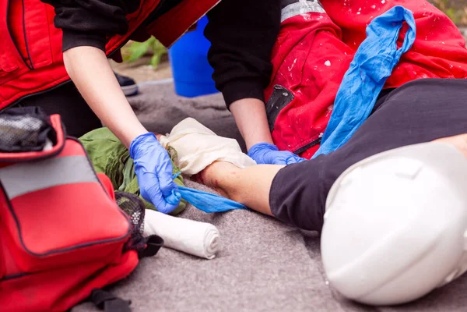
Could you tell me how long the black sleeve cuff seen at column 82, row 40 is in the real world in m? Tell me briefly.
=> I'd say 0.08 m.
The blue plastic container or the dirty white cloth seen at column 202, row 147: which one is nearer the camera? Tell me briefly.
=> The dirty white cloth is nearer the lens.
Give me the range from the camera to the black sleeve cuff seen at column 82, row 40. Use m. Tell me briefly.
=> The camera is 1.74 m from the black sleeve cuff seen at column 82, row 40.
